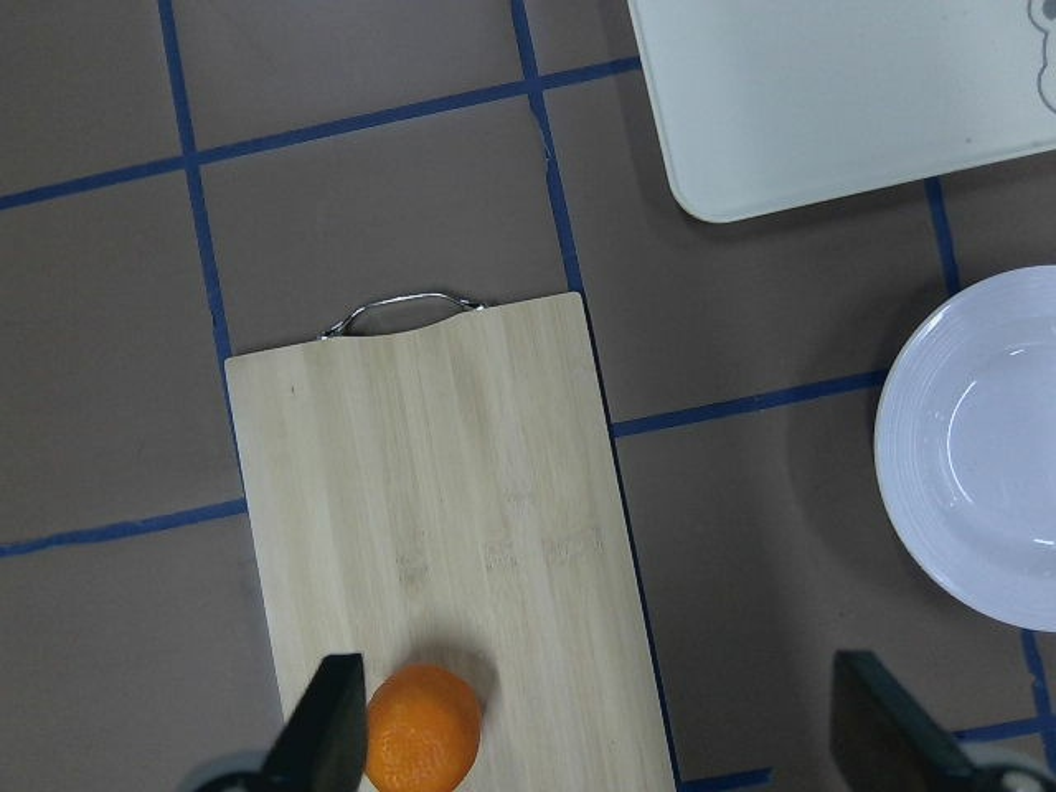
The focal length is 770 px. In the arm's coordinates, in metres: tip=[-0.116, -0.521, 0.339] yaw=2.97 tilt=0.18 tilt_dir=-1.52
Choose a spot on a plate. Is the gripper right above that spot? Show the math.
Plate: pixel (966, 416)
Going straight down, the gripper lands at: (578, 522)
Offset right in the picture ≈ 0.245 m
Offset up in the picture ≈ 0.063 m
Picture right, in the arm's axes = (cos(yaw), sin(yaw)) = (cos(2.97), sin(2.97)) = (-0.985, 0.171)
Picture up, in the arm's axes = (-sin(yaw), cos(yaw)) = (-0.171, -0.985)
Move = offset right · picture right + offset up · picture up = 0.245 · (-0.985, 0.171) + 0.063 · (-0.171, -0.985) = (-0.252, -0.020) m
Goal = tip + move = (-0.116, -0.521) + (-0.252, -0.020) = (-0.368, -0.541) m
Length of the move = √((-0.252)² + (-0.020)²) = 0.253 m
Lined up (within 0.02 m)? 0.253 ≥ 0.02, so no
